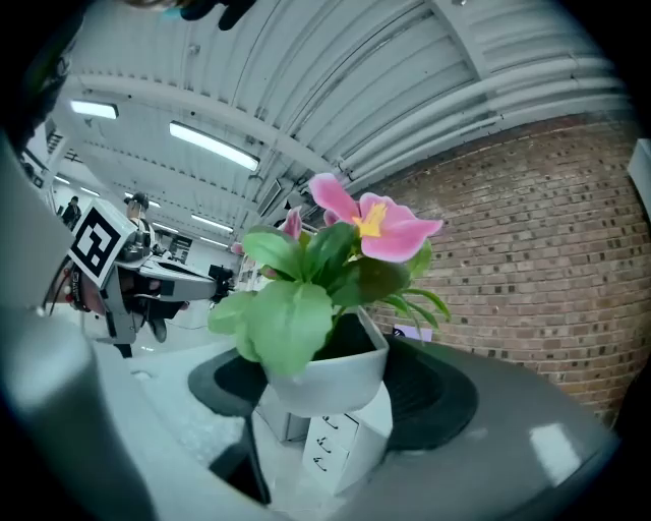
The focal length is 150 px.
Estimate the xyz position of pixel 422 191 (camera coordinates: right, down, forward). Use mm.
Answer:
(868, -593, 1154)

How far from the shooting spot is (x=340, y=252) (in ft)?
0.230

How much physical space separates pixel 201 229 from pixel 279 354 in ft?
20.624

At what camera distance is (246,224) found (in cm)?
396.4

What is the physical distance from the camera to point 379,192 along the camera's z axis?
1.566 metres

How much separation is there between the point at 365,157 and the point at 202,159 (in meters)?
2.600

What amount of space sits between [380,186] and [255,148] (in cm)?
176.0

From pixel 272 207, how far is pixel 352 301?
3058mm

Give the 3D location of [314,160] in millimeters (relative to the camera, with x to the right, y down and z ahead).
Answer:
(-119, -1267, 1768)

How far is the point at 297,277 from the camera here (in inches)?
2.69

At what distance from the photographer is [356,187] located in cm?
189.5

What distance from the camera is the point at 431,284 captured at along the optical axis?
36.41 inches

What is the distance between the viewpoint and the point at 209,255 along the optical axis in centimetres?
507.6

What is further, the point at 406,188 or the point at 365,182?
the point at 365,182

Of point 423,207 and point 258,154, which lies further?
point 258,154

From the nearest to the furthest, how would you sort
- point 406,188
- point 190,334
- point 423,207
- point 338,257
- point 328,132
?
point 338,257 → point 423,207 → point 406,188 → point 328,132 → point 190,334

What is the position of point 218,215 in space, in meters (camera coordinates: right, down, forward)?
(-3.078, -1.273, 3.857)

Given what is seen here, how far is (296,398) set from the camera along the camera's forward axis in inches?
2.41

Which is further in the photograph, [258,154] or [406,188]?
[258,154]

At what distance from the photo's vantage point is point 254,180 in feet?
6.096

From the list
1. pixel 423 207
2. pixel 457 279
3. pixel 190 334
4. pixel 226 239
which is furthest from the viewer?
pixel 226 239

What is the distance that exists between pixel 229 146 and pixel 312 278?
204.2cm

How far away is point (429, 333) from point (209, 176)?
3865 millimetres
